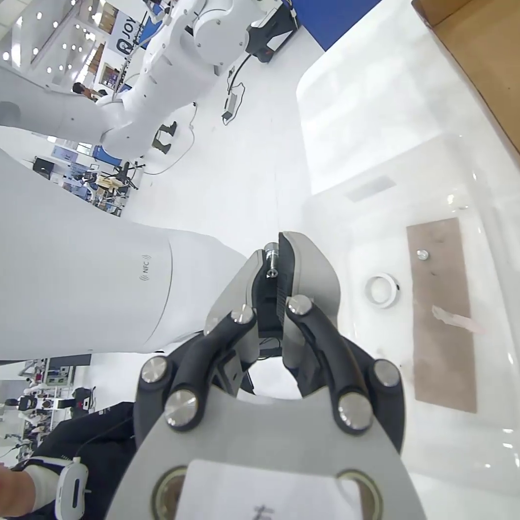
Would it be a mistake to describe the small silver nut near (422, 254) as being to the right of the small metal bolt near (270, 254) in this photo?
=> no
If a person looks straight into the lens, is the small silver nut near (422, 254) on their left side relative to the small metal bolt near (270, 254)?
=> yes
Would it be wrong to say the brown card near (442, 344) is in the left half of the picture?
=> yes
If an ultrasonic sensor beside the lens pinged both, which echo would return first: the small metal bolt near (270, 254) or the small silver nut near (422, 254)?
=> the small metal bolt
